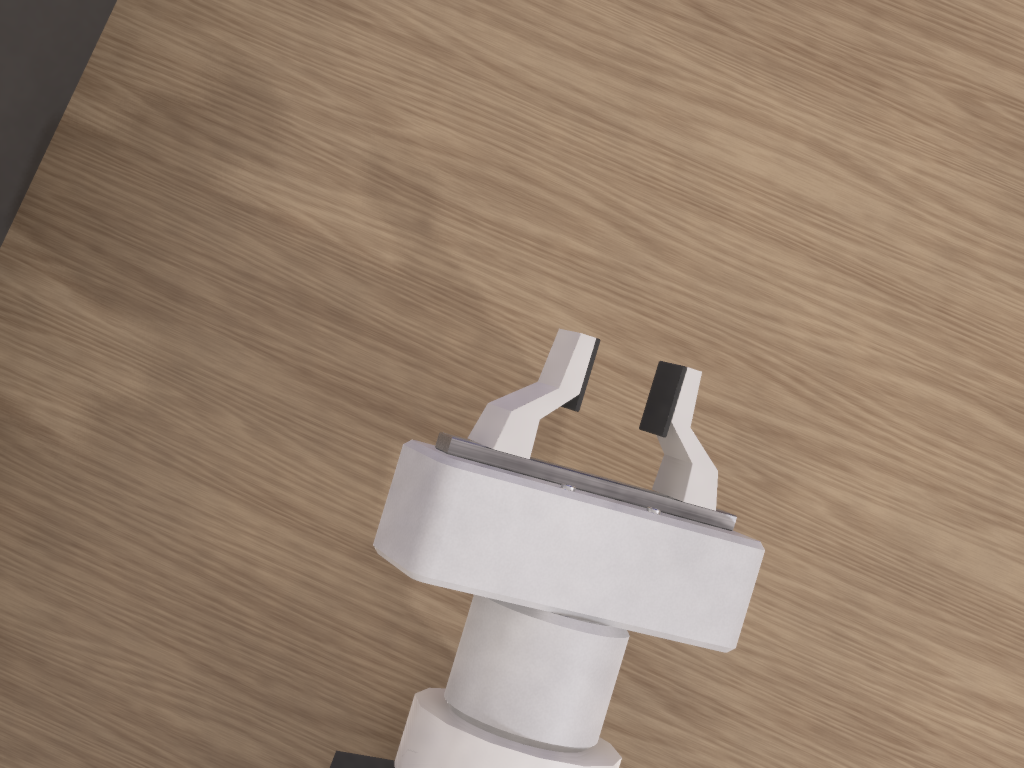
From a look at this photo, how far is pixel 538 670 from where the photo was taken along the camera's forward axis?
502mm

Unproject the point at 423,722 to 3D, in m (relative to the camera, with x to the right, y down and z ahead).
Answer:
(-0.030, 0.115, 0.512)

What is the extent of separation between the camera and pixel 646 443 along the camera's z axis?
62.2cm

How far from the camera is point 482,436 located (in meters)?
0.513

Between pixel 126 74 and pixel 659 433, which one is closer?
pixel 659 433

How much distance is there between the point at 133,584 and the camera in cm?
61.7

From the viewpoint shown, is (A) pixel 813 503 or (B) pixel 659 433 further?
(A) pixel 813 503

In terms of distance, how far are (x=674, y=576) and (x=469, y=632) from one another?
0.073 metres

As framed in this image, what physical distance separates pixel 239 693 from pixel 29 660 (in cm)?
8.7

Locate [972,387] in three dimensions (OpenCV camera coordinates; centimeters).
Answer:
(19.0, 0.1, 62.4)

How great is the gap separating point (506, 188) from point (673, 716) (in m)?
0.227

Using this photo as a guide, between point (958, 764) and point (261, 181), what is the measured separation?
0.372 m

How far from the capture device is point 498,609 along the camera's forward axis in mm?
510

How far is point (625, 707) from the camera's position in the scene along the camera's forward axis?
614 mm

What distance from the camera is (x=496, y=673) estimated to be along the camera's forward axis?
1.659 feet

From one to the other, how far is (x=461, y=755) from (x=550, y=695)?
3.5 centimetres

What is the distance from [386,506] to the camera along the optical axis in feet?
1.704

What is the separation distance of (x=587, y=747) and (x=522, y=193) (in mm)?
234

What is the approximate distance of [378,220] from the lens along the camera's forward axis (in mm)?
628

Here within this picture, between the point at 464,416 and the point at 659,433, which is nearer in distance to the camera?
the point at 659,433

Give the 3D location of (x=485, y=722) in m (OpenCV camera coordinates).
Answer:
(-0.009, 0.113, 0.505)
